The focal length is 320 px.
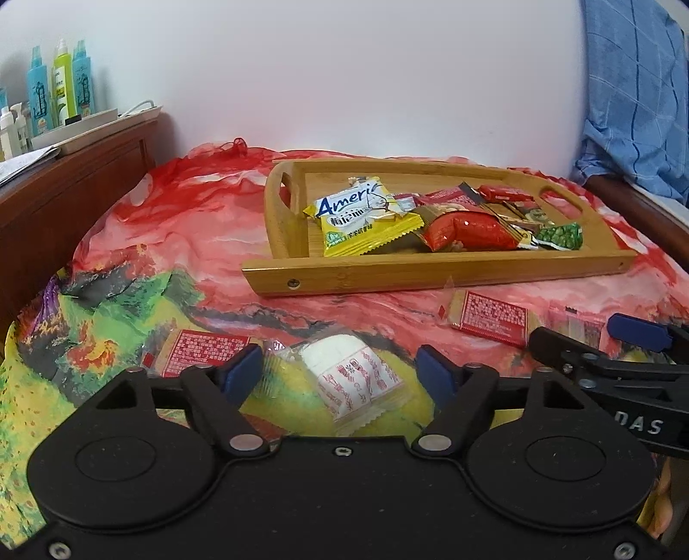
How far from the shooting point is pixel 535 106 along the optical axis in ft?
1.826

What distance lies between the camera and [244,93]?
54.3 centimetres

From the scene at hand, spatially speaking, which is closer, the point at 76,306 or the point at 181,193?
the point at 76,306

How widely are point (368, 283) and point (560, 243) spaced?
19.2 cm

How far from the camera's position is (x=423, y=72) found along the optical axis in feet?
1.743

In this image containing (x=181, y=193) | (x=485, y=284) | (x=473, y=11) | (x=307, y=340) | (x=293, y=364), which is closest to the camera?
(x=293, y=364)

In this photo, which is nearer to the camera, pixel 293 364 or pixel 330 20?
pixel 293 364

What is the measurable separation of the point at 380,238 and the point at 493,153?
1.834 ft

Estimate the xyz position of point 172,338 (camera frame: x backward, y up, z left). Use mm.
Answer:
(-177, -42, 105)

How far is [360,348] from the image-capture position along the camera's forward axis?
15.6 centimetres

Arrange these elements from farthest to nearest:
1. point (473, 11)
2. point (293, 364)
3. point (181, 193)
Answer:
point (473, 11), point (181, 193), point (293, 364)

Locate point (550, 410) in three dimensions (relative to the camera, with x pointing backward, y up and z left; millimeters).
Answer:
(-63, -35, -52)

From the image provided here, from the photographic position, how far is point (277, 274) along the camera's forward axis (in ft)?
0.643

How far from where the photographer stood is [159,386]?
8.3 centimetres

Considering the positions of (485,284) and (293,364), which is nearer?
(293,364)

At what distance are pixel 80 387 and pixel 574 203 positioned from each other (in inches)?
20.21

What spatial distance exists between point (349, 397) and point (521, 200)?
13.11 inches

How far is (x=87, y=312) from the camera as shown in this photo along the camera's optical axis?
0.633ft

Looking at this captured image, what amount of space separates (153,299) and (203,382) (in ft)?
0.507

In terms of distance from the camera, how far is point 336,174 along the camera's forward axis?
404 mm

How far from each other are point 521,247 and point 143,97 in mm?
728

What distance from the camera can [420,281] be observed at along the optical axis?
21.5 centimetres

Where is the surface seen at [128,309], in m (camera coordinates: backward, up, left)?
(-0.201, -0.028, 0.160)
